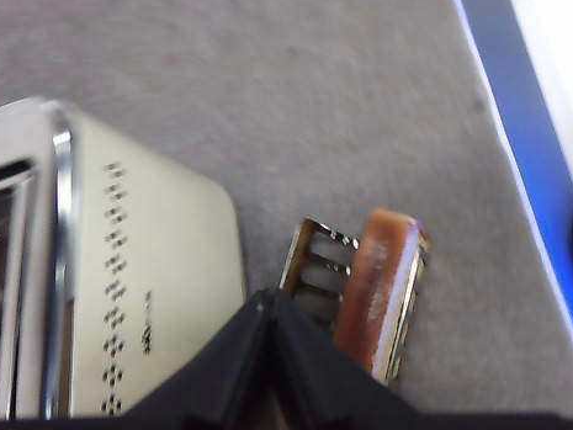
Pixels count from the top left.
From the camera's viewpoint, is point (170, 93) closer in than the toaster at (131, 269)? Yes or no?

no

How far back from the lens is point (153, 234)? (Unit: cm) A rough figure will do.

32 cm

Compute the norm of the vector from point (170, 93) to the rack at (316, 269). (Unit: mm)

239 mm

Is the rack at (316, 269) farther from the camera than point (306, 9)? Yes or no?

no

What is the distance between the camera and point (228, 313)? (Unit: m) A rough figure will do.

0.37 m

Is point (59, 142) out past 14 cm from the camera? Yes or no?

yes

